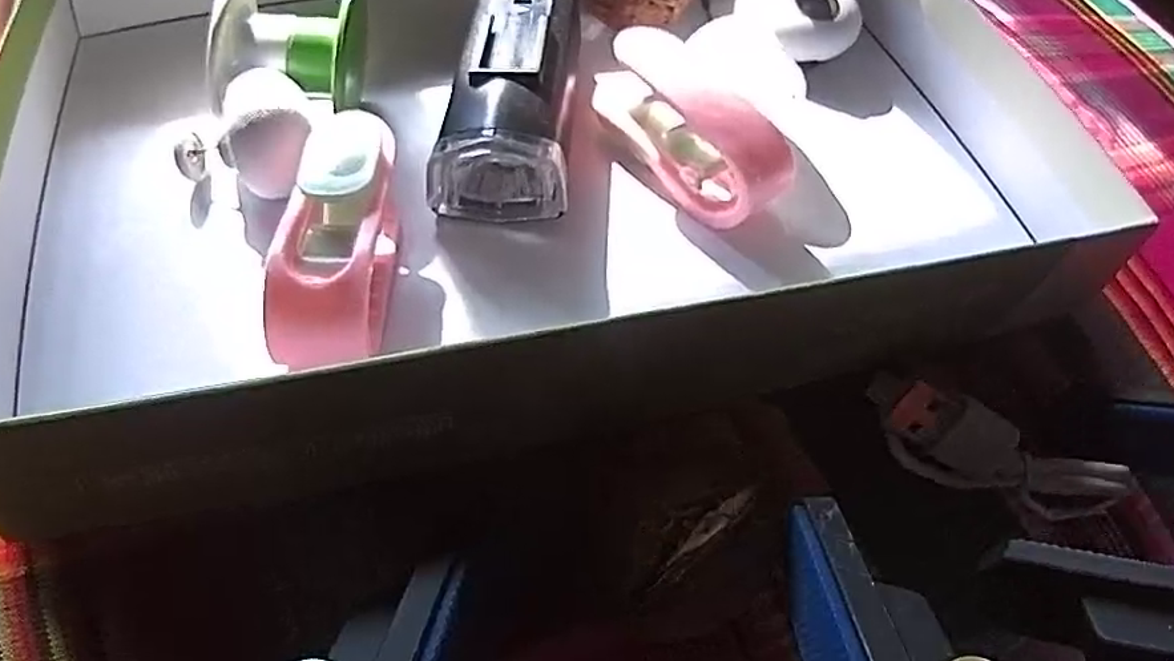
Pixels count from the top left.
The pink clip @ x=714, y=153 and the box @ x=93, y=375 sit about 13 cm from each other.
